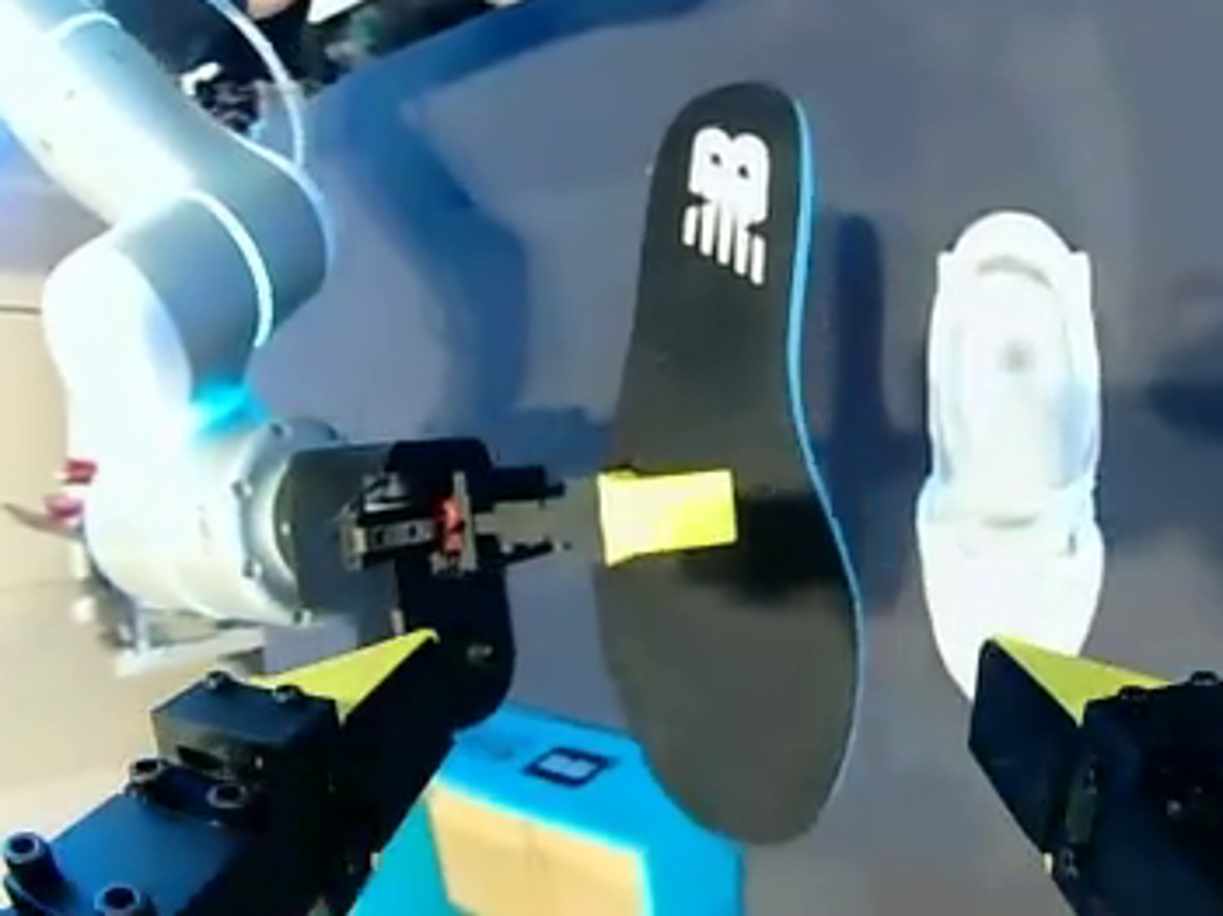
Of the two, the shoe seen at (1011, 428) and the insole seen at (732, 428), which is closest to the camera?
insole
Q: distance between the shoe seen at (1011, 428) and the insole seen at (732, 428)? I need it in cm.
18.7
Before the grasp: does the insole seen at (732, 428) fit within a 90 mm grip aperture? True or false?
True.
